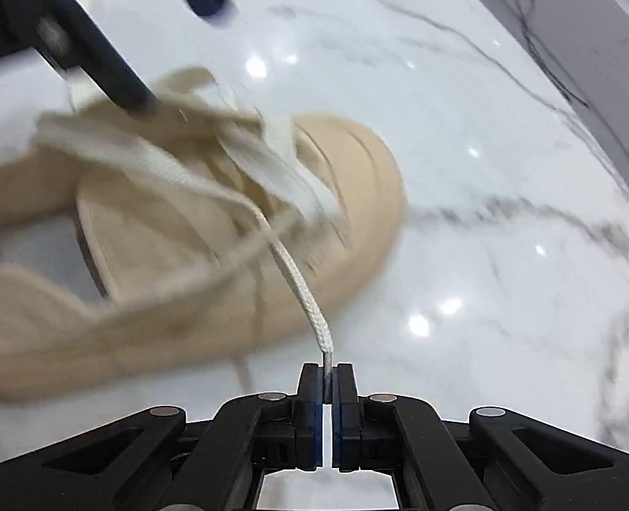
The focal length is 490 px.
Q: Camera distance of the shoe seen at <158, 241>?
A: Approx. 20.2cm.
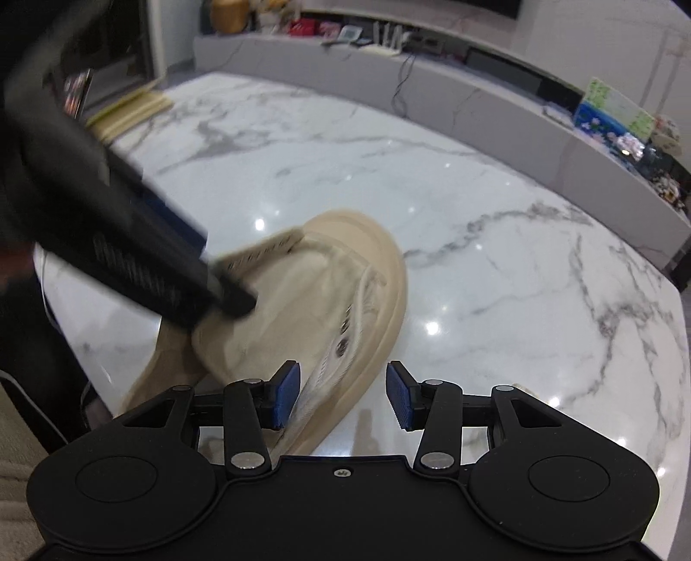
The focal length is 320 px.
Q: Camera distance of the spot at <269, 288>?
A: Approx. 19.5cm.
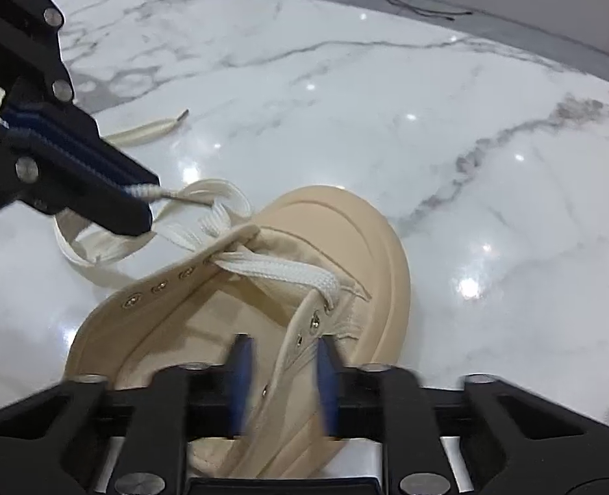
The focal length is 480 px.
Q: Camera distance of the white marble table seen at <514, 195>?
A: Approx. 33.2cm.
